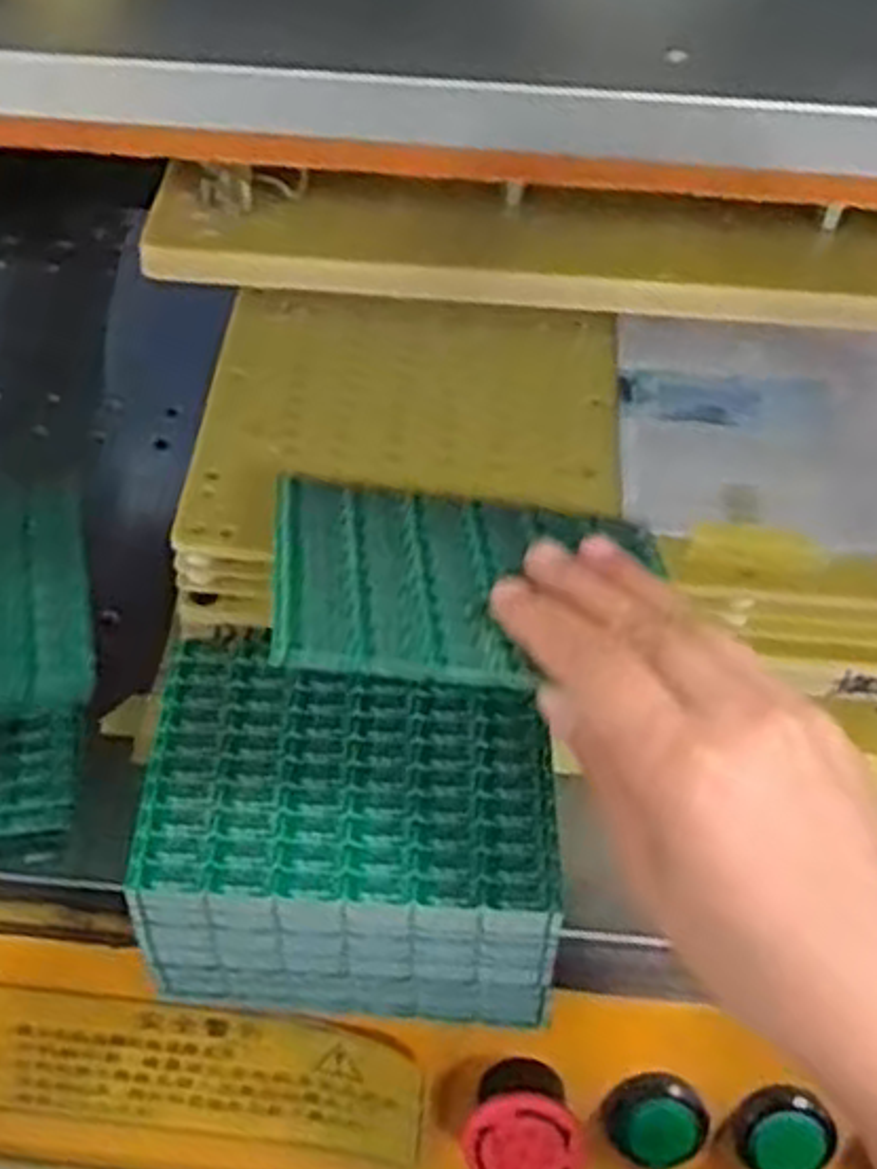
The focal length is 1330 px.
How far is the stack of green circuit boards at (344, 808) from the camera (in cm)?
43.7
